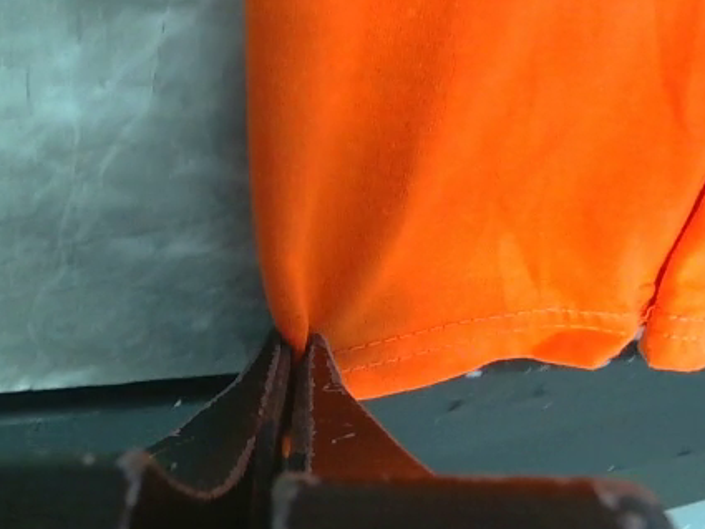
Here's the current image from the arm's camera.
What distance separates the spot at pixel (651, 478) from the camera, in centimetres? Approx. 29.1 cm
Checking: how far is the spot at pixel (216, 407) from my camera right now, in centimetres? Approx. 9.7 cm
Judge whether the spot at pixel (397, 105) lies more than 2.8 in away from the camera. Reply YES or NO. YES
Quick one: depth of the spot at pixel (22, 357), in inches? Approx. 4.9 in
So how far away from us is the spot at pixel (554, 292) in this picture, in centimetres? Approx. 16.7 cm
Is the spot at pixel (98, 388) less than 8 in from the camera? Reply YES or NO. YES
